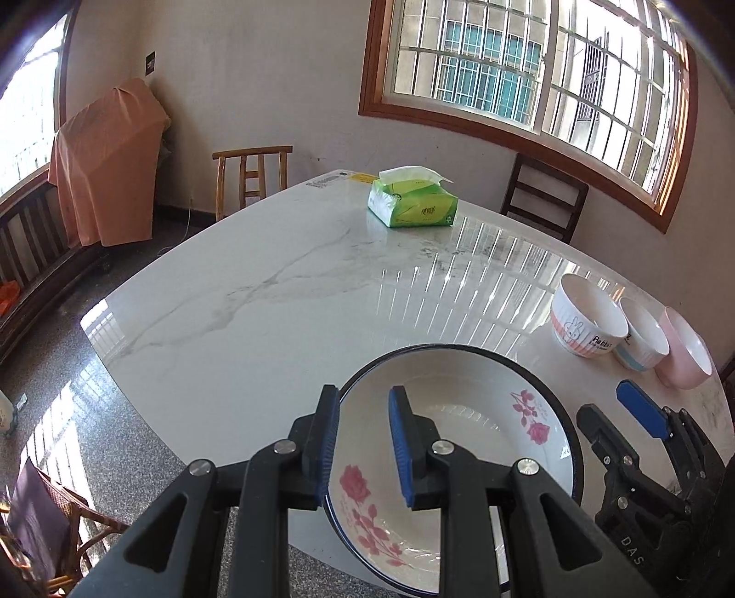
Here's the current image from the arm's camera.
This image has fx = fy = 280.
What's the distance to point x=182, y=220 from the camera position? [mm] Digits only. 1827
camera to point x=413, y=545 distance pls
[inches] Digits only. 5.0
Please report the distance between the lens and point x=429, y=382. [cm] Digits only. 20.4
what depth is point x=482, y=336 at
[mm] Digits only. 285
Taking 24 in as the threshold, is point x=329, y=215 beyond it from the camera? no
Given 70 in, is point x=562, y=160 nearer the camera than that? yes
